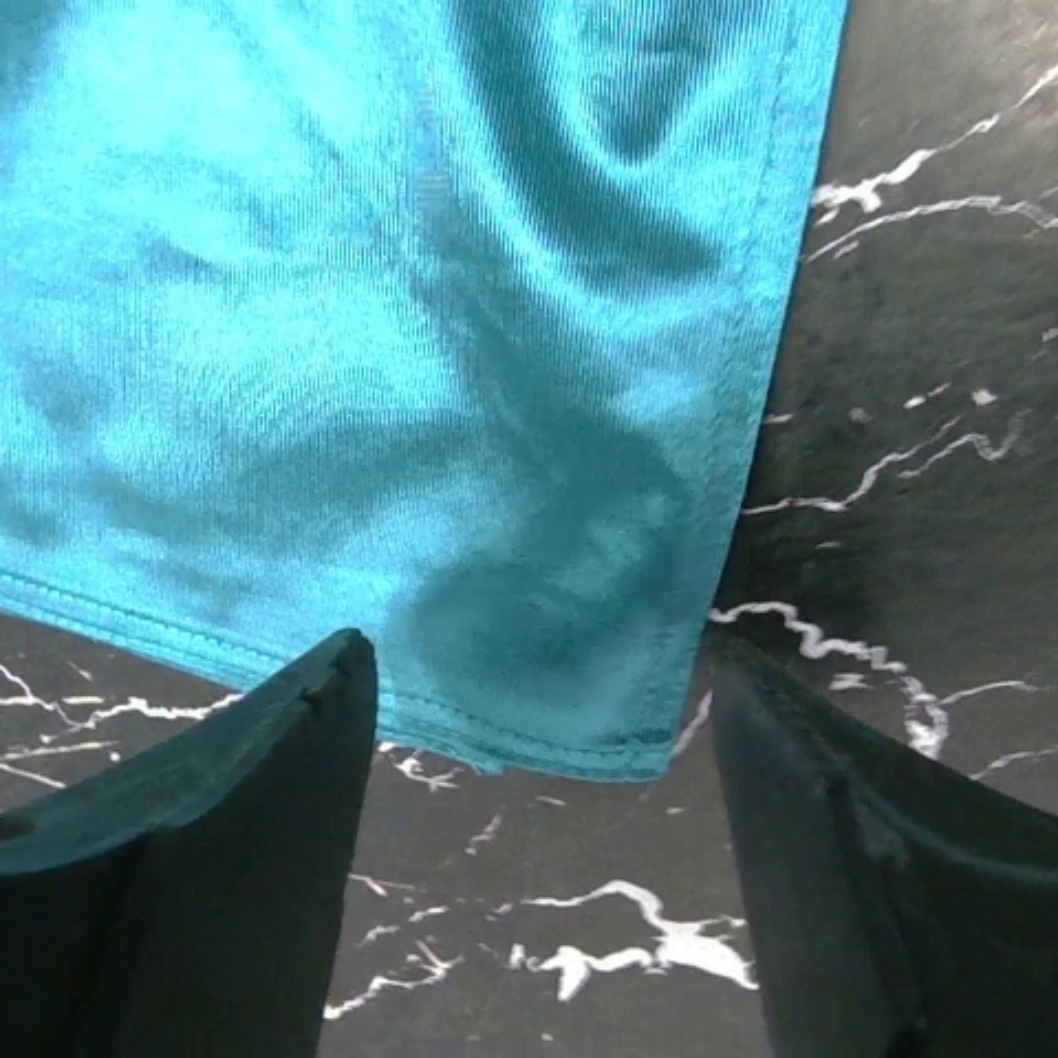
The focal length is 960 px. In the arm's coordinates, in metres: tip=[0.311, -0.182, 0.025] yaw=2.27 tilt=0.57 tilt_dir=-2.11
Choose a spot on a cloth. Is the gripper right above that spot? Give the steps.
Cloth: pixel (212, 325)
Going straight down, the gripper lands at: (553, 625)
Error right in the image ≈ -0.057 m
Error up in the image ≈ 0.048 m
Image right, in the arm's axes = (cos(yaw), sin(yaw)) = (cos(2.27), sin(2.27)) = (-0.644, 0.765)
Image up, in the arm's axes = (-sin(yaw), cos(yaw)) = (-0.765, -0.644)
Move = error right × image right + error up × image up = -0.057 × (-0.644, 0.765) + 0.048 × (-0.765, -0.644) = (0.000, -0.075) m
New position = tip + move = (0.311, -0.182) + (0.000, -0.075) = (0.311, -0.257) m
Distance to move = √(0.000² + (-0.075)²) = 0.075 m
Lined up (within 0.02 m)? 0.075 ≥ 0.02, so no
